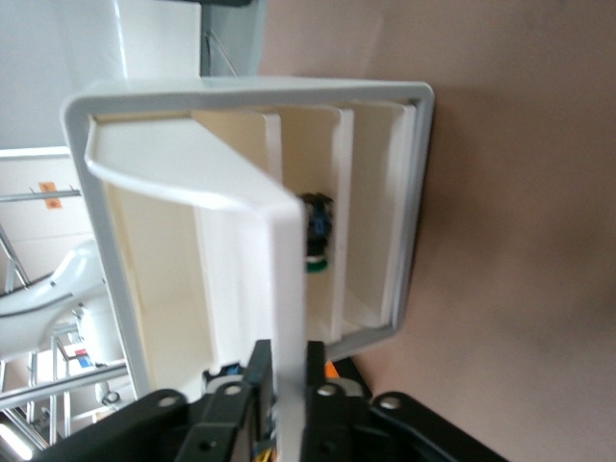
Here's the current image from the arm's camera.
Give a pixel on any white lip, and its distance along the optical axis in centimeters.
[286, 289], 12.6 cm
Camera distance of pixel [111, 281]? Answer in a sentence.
It's about 26.6 cm away.
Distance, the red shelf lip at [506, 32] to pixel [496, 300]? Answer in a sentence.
I don't see the red shelf lip anywhere in the frame.
